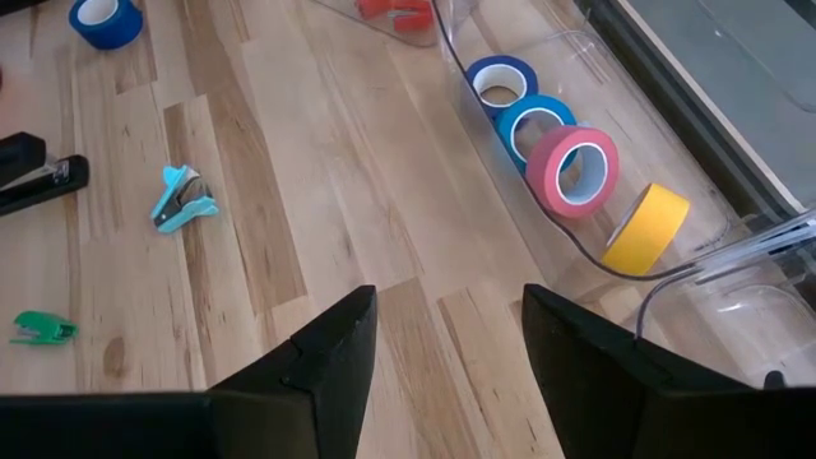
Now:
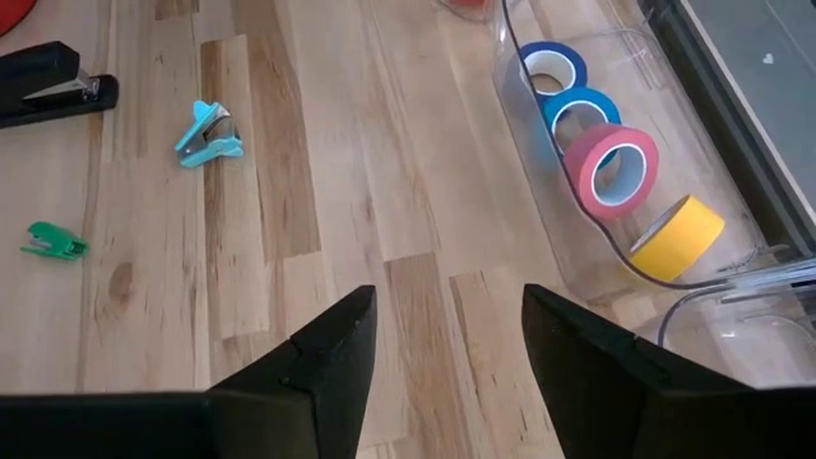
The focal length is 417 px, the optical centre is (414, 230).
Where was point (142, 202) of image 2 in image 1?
[125, 274]
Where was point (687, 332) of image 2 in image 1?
[677, 315]
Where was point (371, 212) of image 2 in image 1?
[351, 247]
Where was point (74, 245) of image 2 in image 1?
[63, 329]
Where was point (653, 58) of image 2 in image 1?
[600, 55]
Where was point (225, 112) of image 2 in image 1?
[194, 174]
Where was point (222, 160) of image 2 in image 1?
[199, 220]
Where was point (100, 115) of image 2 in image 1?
[73, 195]
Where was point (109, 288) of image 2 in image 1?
[103, 366]
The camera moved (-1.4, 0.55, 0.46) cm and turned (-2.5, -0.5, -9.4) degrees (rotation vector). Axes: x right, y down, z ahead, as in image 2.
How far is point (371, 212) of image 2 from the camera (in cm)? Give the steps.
Match in image 1: (351, 247)
Lens distortion: small
Without the rotation = (351, 247) rotated by (2.5, 0.5, 9.4) degrees = (354, 219)
Parallax in x = 354 - 371 = -17 px
Pixels from centre = 354 - 414 = -60 px
Depth = (focal length * move right - pixels from centre * move ahead) / parallax = (417 * (-1.4) - (-60) * 0.46) / (-17) = (-583.8 - (-27.6)) / (-17) = -556.2 / (-17) = 32.7 cm
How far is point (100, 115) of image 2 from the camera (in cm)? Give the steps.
Match in image 1: (73, 195)
Lens distortion: small
Without the rotation = (73, 195) rotated by (2.5, 0.5, 9.4) degrees = (88, 122)
Parallax in x = 88 - 100 = -12 px
Pixels from centre = 88 - 414 = -326 px
Depth = (focal length * move right - pixels from centre * move ahead) / parallax = (417 * (-1.4) - (-326) * 0.46) / (-12) = (-583.8 - (-149.96)) / (-12) = -433.84 / (-12) = 36.2 cm
